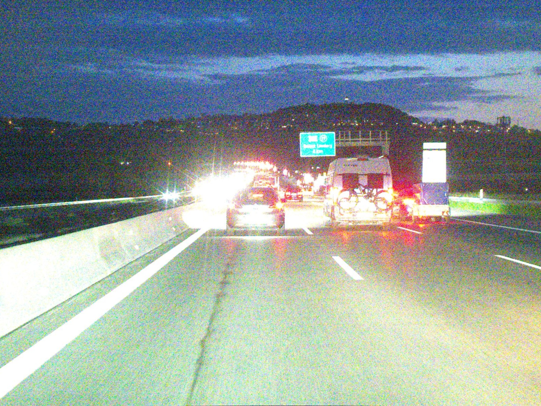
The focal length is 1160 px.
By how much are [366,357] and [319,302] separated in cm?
474

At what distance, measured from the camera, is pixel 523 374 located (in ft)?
30.7

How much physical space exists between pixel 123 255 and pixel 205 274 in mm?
2275

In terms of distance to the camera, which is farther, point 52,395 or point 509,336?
point 509,336

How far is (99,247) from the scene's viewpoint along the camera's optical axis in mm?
18635

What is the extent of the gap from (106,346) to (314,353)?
6.52 feet

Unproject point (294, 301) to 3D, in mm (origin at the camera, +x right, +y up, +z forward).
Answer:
(312, -1278, 15068)

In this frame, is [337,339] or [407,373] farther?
[337,339]

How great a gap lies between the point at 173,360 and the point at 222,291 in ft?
20.9

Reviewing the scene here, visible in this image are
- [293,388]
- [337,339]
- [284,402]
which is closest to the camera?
[284,402]

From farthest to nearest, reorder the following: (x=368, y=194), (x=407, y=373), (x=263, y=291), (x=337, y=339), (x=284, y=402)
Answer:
1. (x=368, y=194)
2. (x=263, y=291)
3. (x=337, y=339)
4. (x=407, y=373)
5. (x=284, y=402)

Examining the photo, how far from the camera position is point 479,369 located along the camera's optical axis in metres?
9.58

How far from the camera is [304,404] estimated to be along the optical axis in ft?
26.5

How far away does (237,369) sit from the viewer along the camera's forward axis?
9.56 meters

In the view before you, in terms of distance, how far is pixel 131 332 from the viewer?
39.7 feet

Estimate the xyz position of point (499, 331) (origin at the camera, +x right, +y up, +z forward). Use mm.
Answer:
(2397, -1336, 12095)

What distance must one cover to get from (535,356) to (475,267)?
418 inches

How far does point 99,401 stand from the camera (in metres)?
8.18

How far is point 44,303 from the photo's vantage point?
43.9 feet

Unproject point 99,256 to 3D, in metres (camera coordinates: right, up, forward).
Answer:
(-2.75, -0.85, 18.67)

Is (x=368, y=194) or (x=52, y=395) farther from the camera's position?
(x=368, y=194)

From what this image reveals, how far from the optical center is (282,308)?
14.3 m

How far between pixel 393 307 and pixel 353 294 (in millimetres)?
1828
